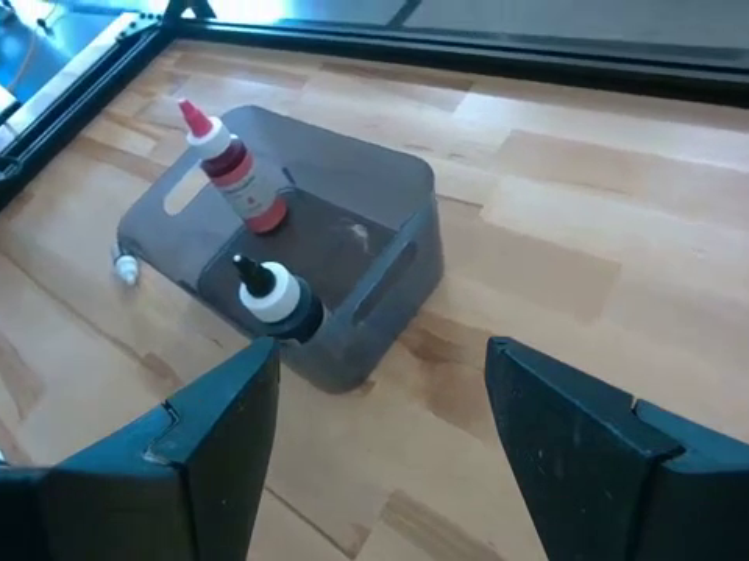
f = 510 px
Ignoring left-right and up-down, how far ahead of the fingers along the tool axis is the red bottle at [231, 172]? 264 mm in the pointing direction.
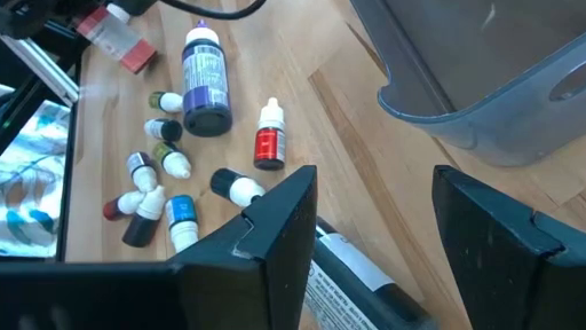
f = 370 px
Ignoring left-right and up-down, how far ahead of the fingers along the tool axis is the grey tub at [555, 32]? 79 mm in the pointing direction.
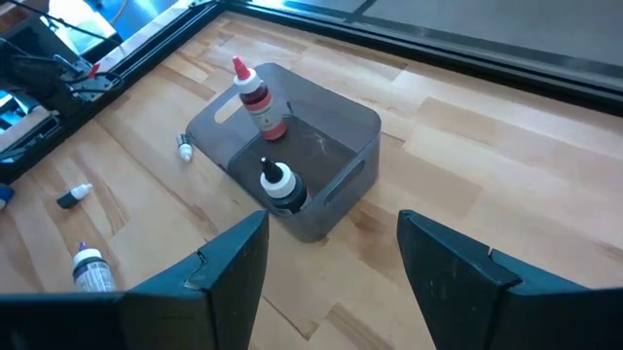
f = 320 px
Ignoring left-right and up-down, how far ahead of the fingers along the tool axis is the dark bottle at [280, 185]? 146 mm in the pointing direction.
